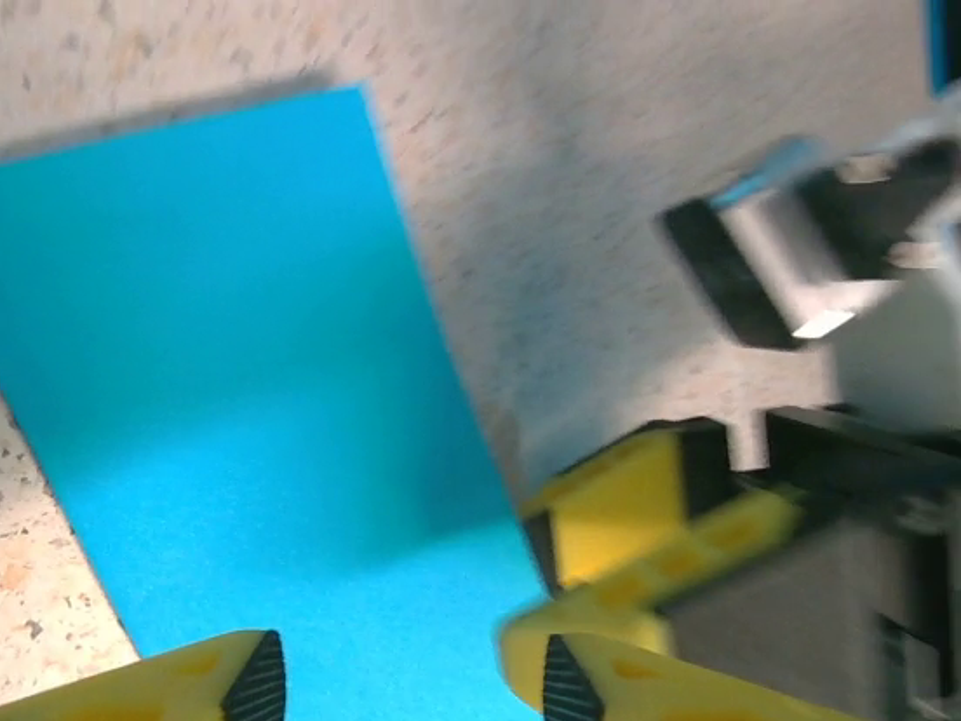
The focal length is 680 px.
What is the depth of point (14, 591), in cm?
13.0
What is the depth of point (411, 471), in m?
0.185
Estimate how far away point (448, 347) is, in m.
0.195
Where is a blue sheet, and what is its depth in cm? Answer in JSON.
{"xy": [192, 300], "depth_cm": 14.9}
